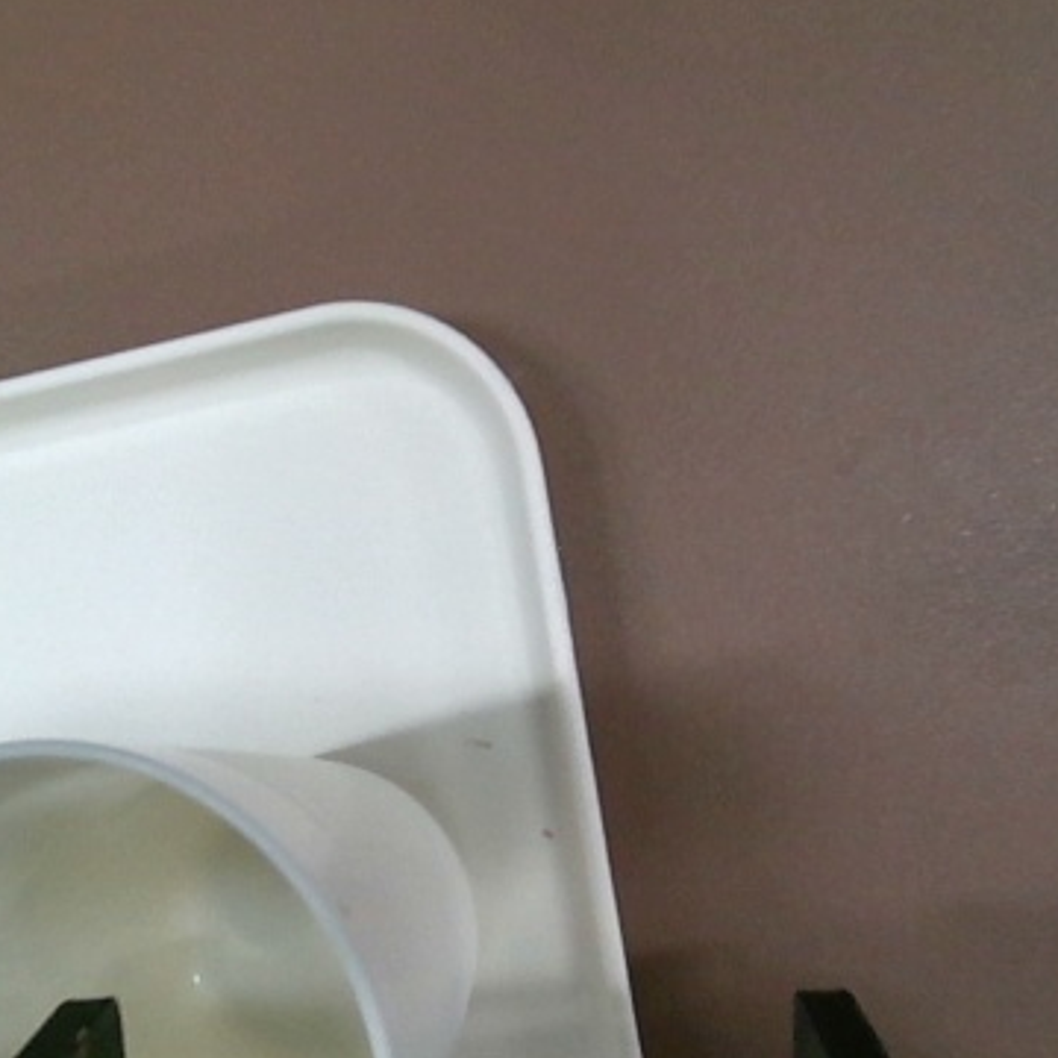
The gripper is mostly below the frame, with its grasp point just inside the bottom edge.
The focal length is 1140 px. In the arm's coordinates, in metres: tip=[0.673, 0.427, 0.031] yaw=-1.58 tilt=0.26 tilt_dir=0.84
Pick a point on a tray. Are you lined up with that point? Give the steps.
Tray: at (254, 536)
Where the gripper would land: (458, 1012)
Error right in the image ≈ -0.044 m
Error up in the image ≈ 0.073 m
Image right, in the arm's axes = (cos(yaw), sin(yaw)) = (cos(-1.58), sin(-1.58)) = (-0.009, -1.000)
Image up, in the arm's axes = (-sin(yaw), cos(yaw)) = (1.000, -0.009)
Move = error right × image right + error up × image up = -0.044 × (-0.009, -1.000) + 0.073 × (1.000, -0.009) = (0.073, 0.043) m
Target = tip + move = (0.673, 0.427) + (0.073, 0.043) = (0.746, 0.470) m
Length of the move = √(0.073² + 0.043²) = 0.085 m
Lined up (within 0.02 m)? 0.085 ≥ 0.02, so no
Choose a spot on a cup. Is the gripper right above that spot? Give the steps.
Cup: at (268, 909)
Where the gripper would land: (458, 1012)
Error right in the image ≈ -0.040 m
Error up in the image ≈ 0.008 m
Image right, in the arm's axes = (cos(yaw), sin(yaw)) = (cos(-1.58), sin(-1.58)) = (-0.009, -1.000)
Image up, in the arm's axes = (-sin(yaw), cos(yaw)) = (1.000, -0.009)
Move = error right × image right + error up × image up = -0.040 × (-0.009, -1.000) + 0.008 × (1.000, -0.009) = (0.008, 0.040) m
Target = tip + move = (0.673, 0.427) + (0.008, 0.040) = (0.681, 0.467) m
Length of the move = √(0.008² + 0.040²) = 0.041 m
Lined up (within 0.02 m)? 0.041 ≥ 0.02, so no
